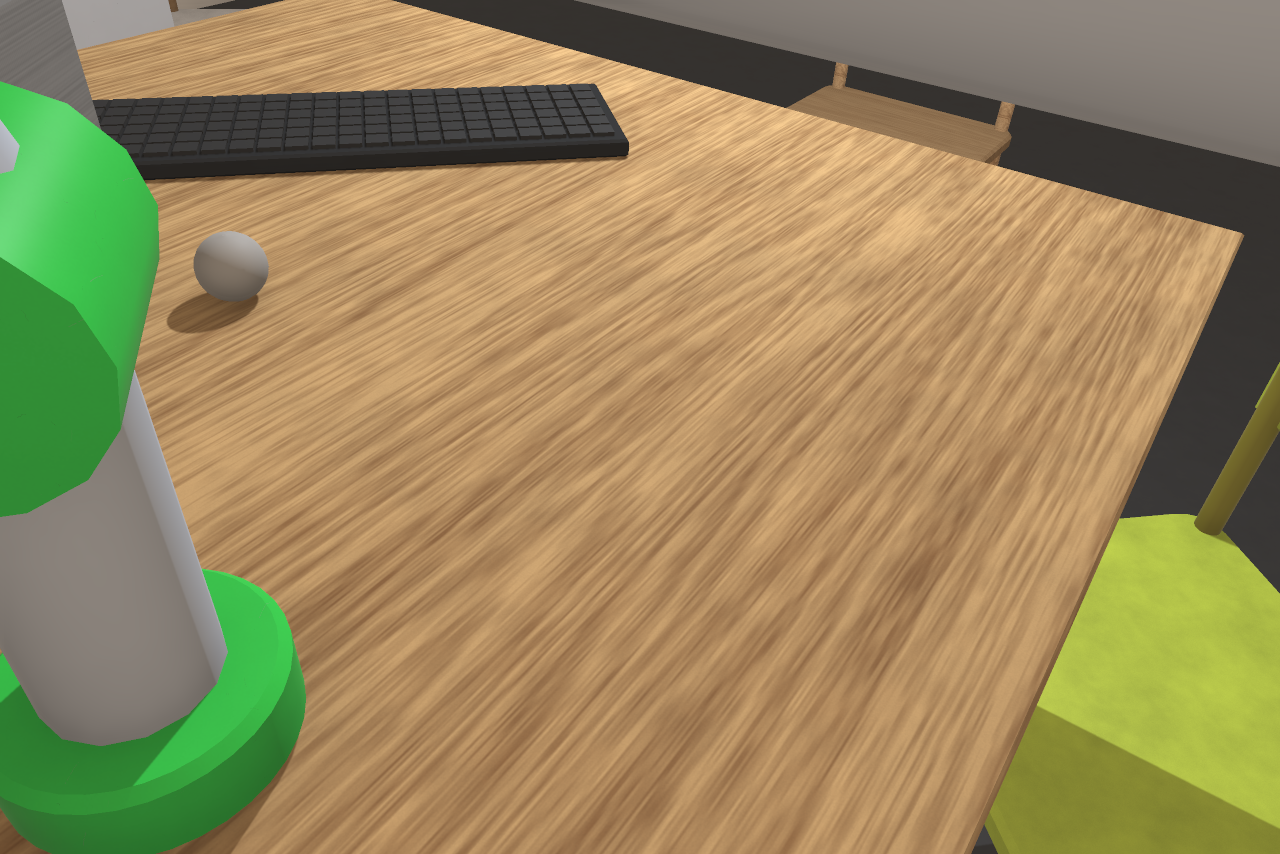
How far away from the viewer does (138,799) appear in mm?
285

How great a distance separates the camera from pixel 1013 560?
0.425 metres

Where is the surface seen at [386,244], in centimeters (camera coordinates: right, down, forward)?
(-16.4, -11.8, 62.6)

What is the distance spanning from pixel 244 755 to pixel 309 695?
0.050 metres

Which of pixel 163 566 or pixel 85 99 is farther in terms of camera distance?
pixel 85 99

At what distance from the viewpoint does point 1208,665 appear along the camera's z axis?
3.055 feet

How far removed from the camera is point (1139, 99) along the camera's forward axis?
0.375 ft

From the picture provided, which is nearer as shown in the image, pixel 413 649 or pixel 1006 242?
pixel 413 649

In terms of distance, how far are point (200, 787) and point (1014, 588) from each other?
31.9 cm

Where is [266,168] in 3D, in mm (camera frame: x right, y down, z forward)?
(-269, -186, 696)

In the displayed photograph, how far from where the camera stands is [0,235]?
0.630 feet

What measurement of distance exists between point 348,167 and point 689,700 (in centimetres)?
51.2

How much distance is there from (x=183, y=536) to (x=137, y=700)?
0.051 metres

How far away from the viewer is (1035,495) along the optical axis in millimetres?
460

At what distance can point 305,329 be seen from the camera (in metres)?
0.543

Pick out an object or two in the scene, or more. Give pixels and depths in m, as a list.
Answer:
- ball (230, 266): 0.537 m

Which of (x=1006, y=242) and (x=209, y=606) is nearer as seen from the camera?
(x=209, y=606)

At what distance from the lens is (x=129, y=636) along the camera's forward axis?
275 millimetres
